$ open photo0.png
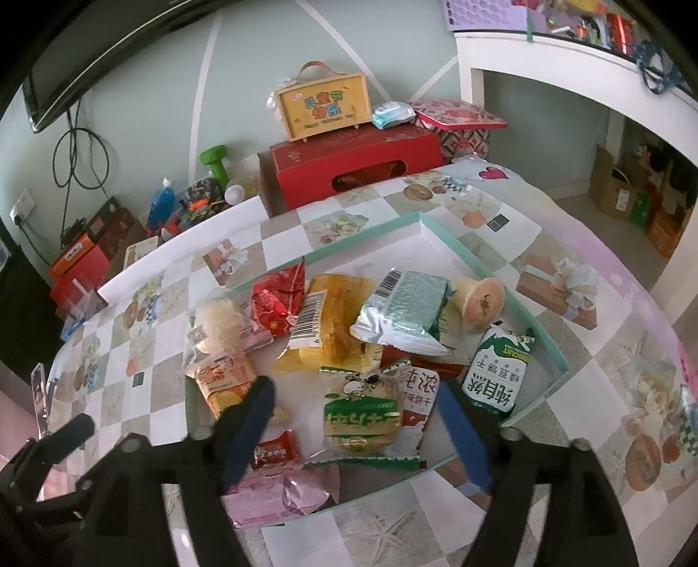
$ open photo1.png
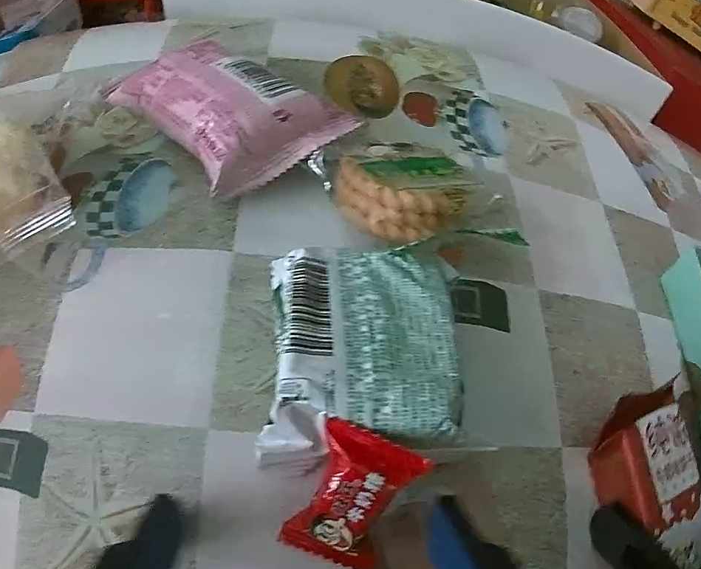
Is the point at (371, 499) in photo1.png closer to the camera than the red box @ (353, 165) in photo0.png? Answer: yes
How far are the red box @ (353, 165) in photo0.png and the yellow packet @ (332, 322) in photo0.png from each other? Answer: 38 centimetres
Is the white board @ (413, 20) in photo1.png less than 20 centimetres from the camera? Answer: no
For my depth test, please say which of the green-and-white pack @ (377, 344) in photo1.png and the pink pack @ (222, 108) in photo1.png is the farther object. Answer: the pink pack
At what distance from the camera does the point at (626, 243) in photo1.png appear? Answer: 21 centimetres
